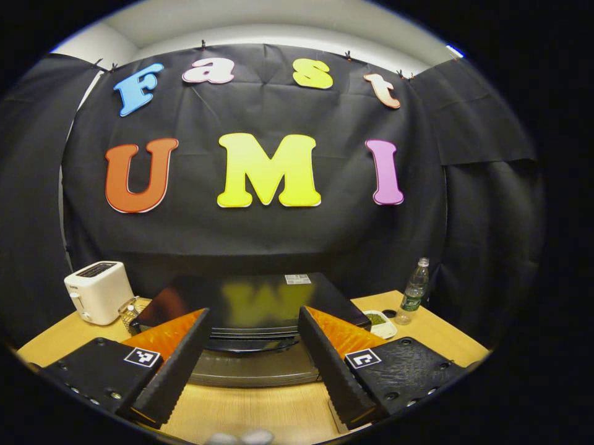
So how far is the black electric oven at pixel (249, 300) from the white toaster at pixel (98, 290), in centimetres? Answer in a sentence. The black electric oven at pixel (249, 300) and the white toaster at pixel (98, 290) are 41.1 centimetres apart.
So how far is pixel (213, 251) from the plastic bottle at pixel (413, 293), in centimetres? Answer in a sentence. Pixel (213, 251) and the plastic bottle at pixel (413, 293) are 60.9 centimetres apart.
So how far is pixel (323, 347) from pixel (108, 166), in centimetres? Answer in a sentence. Pixel (323, 347) and pixel (108, 166) are 87.4 centimetres apart.
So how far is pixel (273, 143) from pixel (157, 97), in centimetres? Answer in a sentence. Pixel (273, 143) and pixel (157, 97) are 55.9 centimetres apart.
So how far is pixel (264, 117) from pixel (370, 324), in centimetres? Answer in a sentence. Pixel (264, 117) and pixel (370, 324) are 76.0 centimetres apart.
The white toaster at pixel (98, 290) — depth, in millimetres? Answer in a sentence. Seen from the camera, the white toaster at pixel (98, 290) lies at a depth of 268 millimetres.
